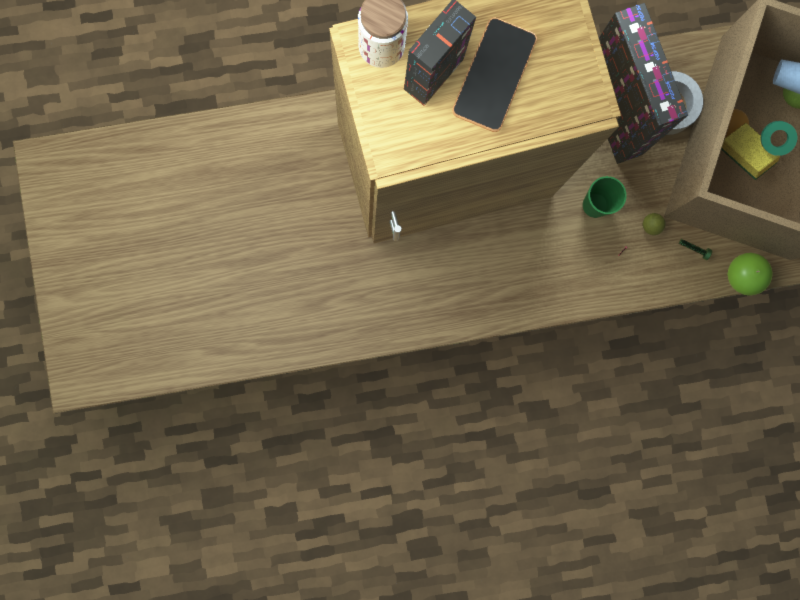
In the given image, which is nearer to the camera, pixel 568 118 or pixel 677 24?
pixel 568 118

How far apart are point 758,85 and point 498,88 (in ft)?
2.729

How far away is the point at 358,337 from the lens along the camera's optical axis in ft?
6.922

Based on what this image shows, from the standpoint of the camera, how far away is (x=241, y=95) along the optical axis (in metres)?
2.779

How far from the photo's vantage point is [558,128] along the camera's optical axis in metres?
1.582

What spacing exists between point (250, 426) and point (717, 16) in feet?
5.149

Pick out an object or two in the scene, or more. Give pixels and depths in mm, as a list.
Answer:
- phone [494,74]: 1577 mm
- jar [382,31]: 1444 mm

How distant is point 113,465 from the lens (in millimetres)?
2689

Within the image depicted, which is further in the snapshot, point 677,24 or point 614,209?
point 677,24

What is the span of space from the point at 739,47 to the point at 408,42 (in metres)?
0.737

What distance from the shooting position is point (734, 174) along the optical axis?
2.159m

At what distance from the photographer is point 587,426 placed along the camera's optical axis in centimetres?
273.6

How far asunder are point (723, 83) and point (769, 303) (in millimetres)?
911

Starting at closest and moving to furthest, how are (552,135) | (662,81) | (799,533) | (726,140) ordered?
(552,135) → (662,81) → (726,140) → (799,533)

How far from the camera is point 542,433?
8.960ft

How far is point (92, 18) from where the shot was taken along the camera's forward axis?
9.131 feet

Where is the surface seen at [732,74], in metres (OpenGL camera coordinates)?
(0.594, 0.403, -1.986)

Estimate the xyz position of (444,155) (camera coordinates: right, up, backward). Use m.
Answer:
(0.063, 0.204, -1.573)
